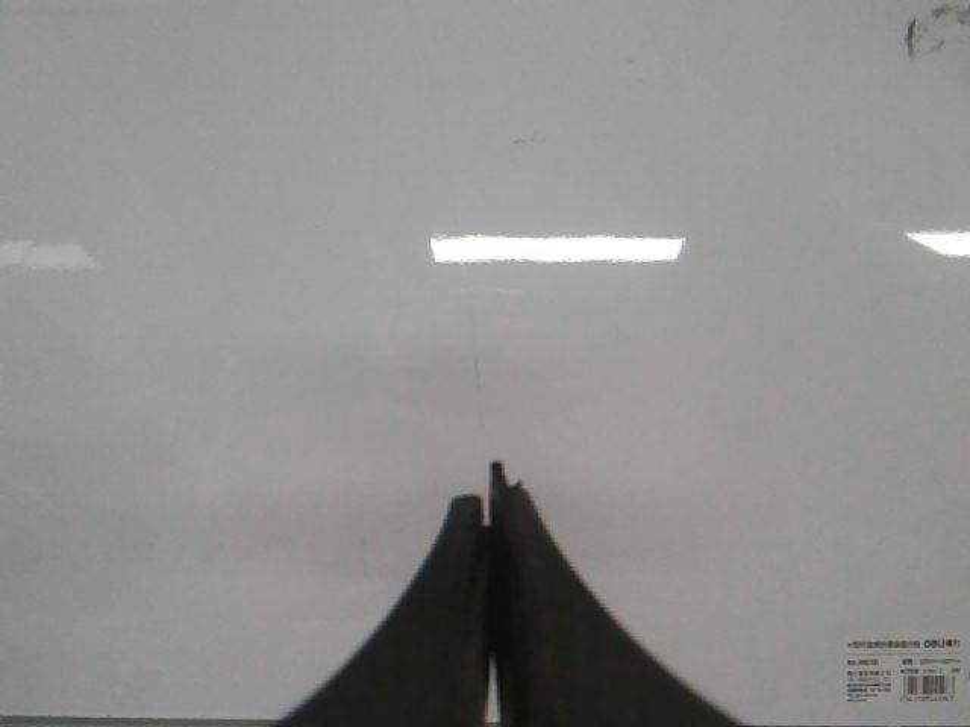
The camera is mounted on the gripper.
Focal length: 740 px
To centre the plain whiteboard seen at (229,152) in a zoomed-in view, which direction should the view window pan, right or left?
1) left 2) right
1
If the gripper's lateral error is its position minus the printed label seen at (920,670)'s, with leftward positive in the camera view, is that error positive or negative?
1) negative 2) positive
2
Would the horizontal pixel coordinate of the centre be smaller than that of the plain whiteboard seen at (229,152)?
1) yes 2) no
2
